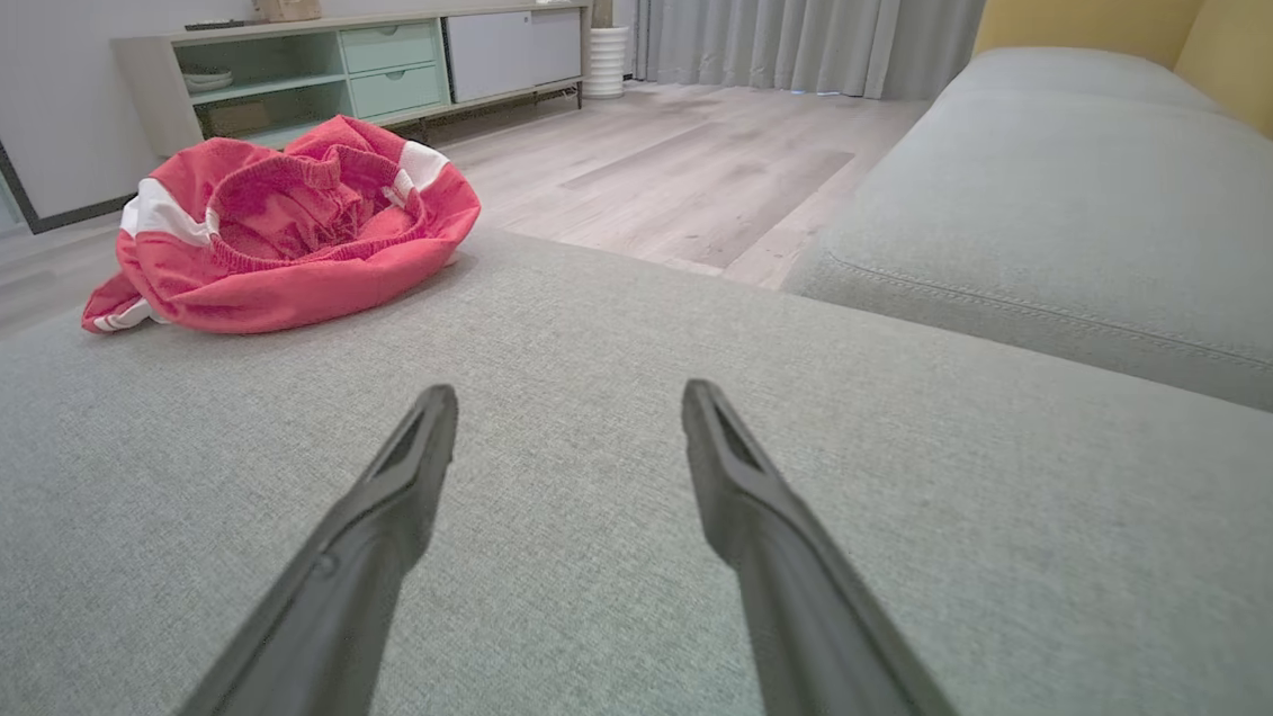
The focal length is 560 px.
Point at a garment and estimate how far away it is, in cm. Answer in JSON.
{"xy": [285, 227], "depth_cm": 36.9}
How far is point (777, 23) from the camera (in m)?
3.148
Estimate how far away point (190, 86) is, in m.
1.678
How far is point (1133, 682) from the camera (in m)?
0.145
